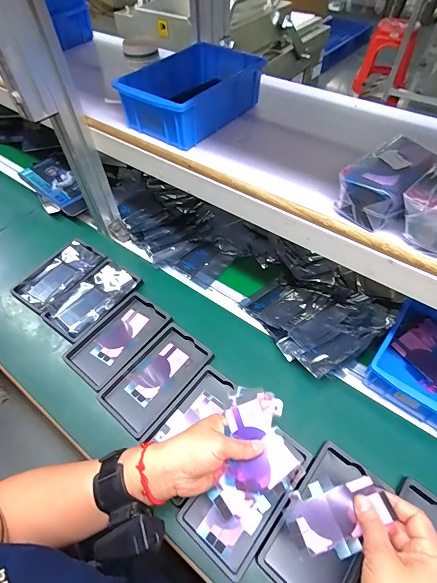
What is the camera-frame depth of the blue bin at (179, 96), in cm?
48.3
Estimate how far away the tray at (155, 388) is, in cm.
48.7
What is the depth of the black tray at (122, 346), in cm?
52.9
